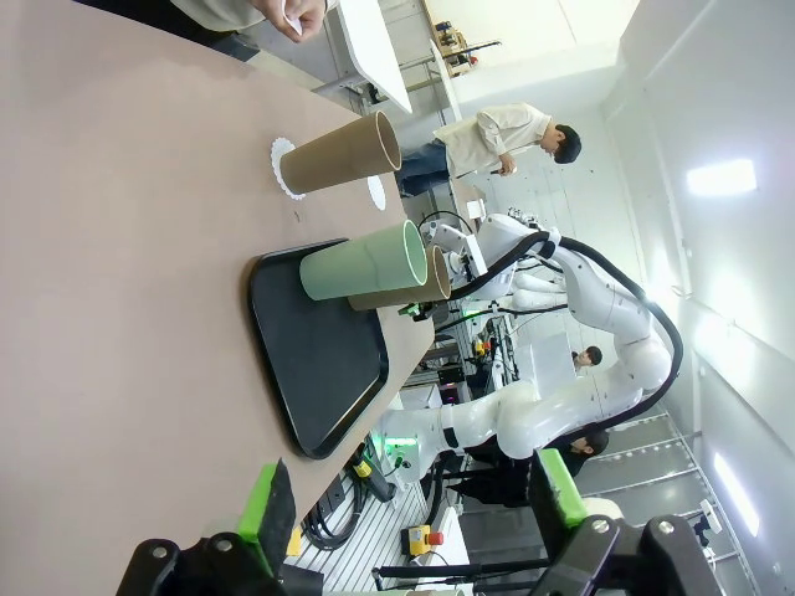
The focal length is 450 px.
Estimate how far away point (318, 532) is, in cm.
73.1
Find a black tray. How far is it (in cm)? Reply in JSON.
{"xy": [321, 348], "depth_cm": 61.9}
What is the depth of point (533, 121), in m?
2.435
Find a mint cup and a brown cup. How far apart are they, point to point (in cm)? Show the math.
Mint cup: at (379, 261), depth ≈ 55.3 cm
Brown cup: at (360, 149), depth ≈ 55.9 cm
Offset across the image ≈ 14.8 cm
Depth offset = 55.9 − 55.3 = 0.6 cm
Straight-line distance = √(offset across the image² + depth offset²) = √(14.8² + 0.6²) = 14.8 cm
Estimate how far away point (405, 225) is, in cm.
55.9
